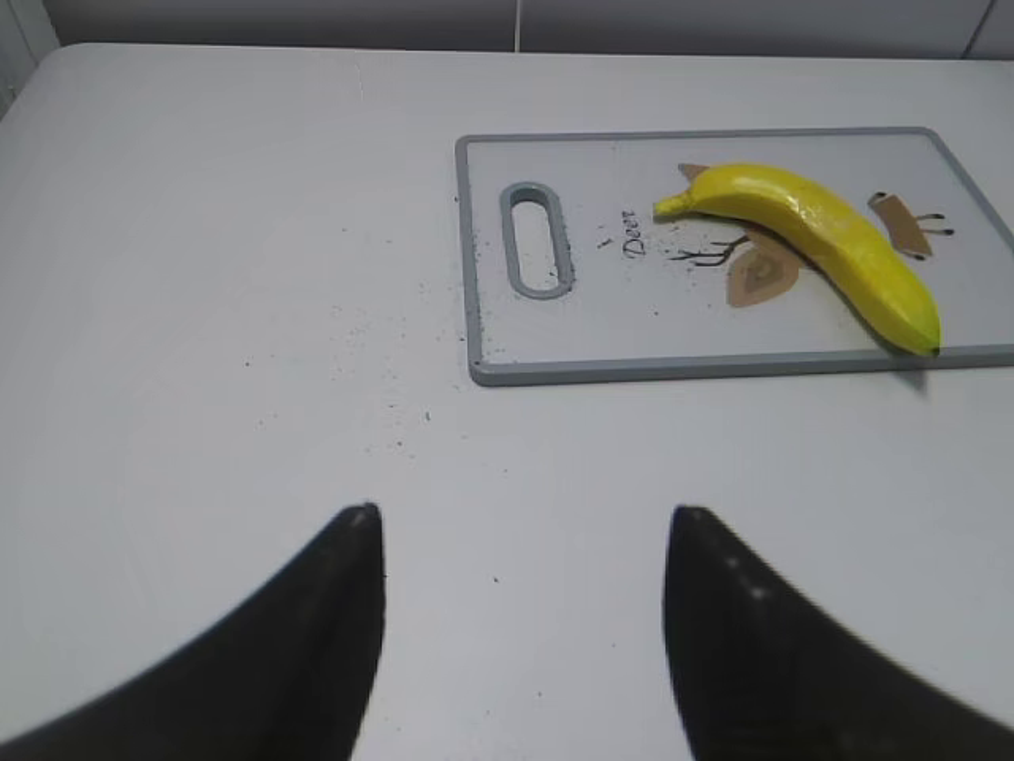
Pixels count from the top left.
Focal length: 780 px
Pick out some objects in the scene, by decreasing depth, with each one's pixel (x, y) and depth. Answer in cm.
1. yellow banana: [821, 225]; 47.6 cm
2. gray cutting board: [629, 311]; 46.2 cm

